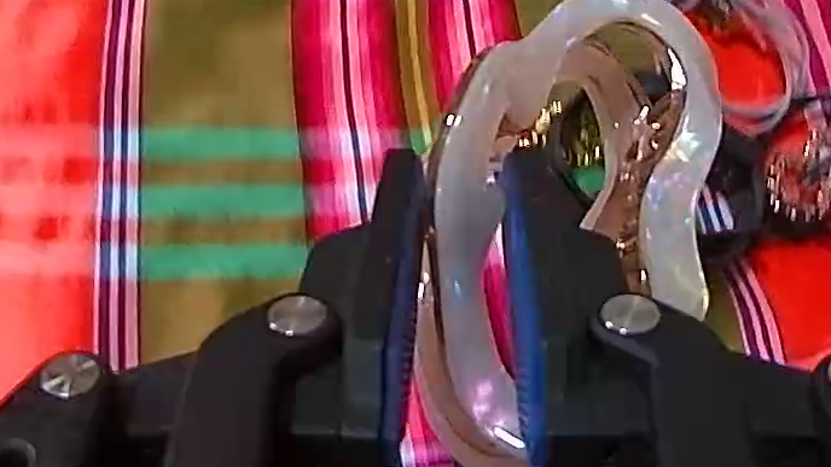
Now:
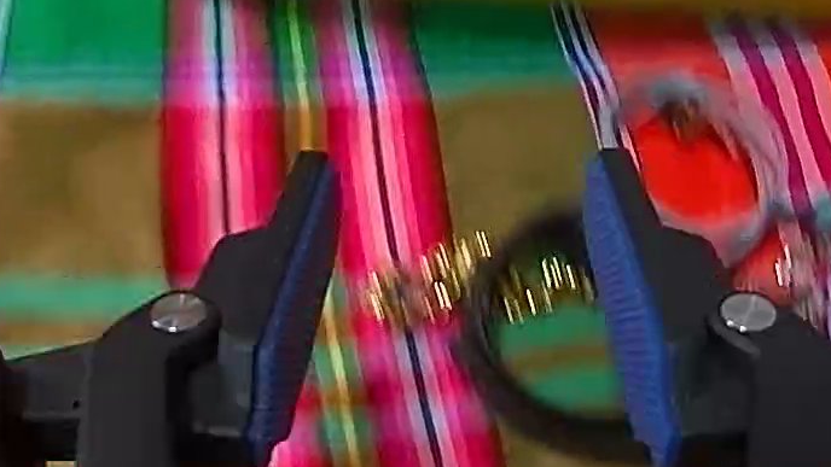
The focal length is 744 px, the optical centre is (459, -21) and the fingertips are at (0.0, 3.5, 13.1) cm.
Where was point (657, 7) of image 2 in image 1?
out of view
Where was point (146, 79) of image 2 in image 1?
out of view
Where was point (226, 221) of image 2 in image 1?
[347, 84]
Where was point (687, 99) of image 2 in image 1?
out of view
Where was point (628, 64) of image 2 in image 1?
out of view
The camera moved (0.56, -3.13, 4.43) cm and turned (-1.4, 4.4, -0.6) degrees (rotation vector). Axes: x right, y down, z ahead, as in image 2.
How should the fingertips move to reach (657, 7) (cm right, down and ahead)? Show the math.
Match in image 1: out of view, so can't triangulate
Depth by eye ~ 22.0 cm
Right of the camera ~ 6.0 cm
Down from the camera ~ 0.9 cm
From the fingertips = (right, down, depth) - fingertips = (6.0, 0.9, 22.0) - (0.0, 3.5, 13.1) = (6.0, -2.6, 8.9) cm
Between the fingers? no
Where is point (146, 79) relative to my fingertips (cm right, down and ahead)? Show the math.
Match in image 1: out of view, so can't triangulate
Depth by eye ~ 16.8 cm
Right of the camera ~ -7.6 cm
Down from the camera ~ 2.4 cm
From the fingertips = (right, down, depth) - fingertips = (-7.6, 2.4, 16.8) - (0.0, 3.5, 13.1) = (-7.6, -1.1, 3.7) cm
Between the fingers? no
